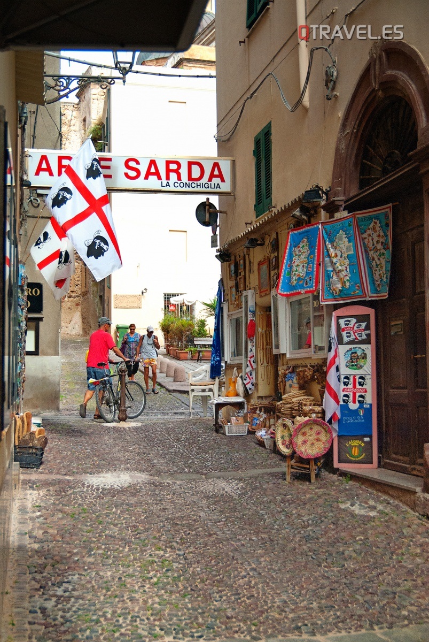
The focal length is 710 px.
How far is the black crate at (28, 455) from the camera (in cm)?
832.0
